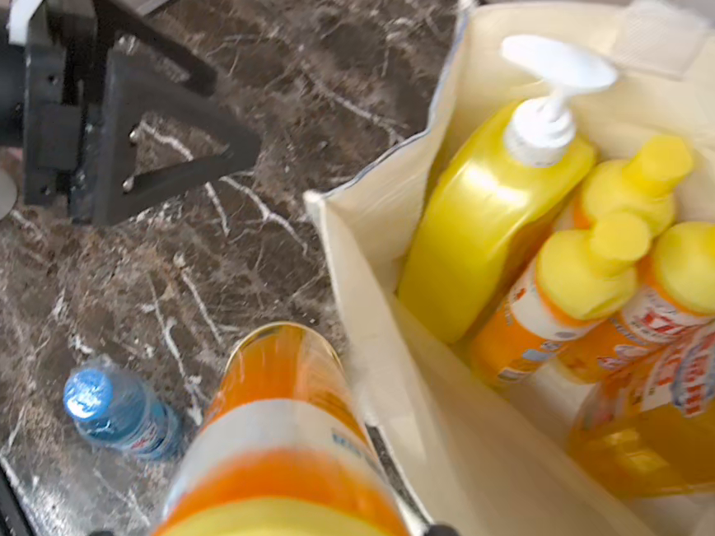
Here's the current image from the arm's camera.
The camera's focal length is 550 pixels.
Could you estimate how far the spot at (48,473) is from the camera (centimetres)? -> 46.4 centimetres.
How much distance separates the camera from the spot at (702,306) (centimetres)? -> 35.7 centimetres.
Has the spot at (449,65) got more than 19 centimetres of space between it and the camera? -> Yes.
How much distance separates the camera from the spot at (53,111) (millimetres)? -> 191 millimetres.
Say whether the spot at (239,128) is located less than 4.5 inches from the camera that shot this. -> No.
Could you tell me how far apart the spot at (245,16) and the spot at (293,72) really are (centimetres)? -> 10.8 centimetres.
